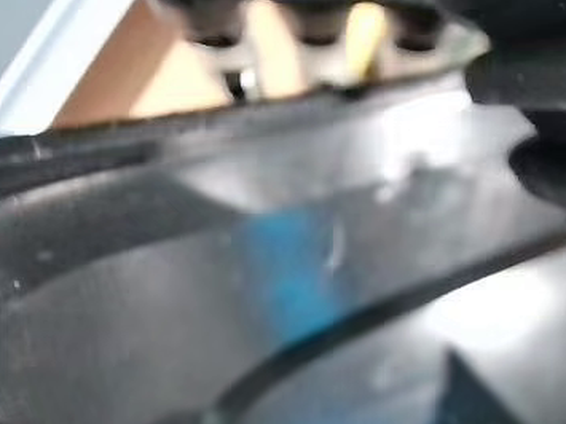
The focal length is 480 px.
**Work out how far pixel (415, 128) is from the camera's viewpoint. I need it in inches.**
5.4 in

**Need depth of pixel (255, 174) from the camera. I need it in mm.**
117 mm

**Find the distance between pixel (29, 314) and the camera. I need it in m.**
0.145 m

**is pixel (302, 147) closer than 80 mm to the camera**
No

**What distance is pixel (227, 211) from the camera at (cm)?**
11.1 cm

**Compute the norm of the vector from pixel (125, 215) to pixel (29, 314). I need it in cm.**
6.0 cm

